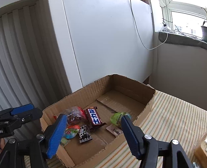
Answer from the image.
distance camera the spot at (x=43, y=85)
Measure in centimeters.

32.3 cm

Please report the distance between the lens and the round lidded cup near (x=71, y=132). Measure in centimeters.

19.2 cm

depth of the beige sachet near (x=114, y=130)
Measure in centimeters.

21.4 cm

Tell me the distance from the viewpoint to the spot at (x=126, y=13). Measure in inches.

13.5 in

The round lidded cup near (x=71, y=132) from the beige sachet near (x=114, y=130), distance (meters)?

0.098 m

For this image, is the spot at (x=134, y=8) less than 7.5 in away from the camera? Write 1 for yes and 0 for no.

0

